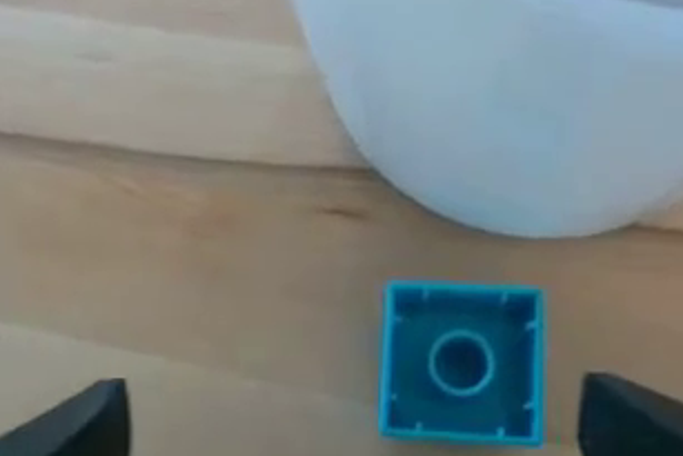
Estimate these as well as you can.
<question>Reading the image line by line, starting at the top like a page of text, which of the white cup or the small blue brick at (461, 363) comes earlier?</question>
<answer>the white cup</answer>
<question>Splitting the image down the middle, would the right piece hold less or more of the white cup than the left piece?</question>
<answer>more</answer>
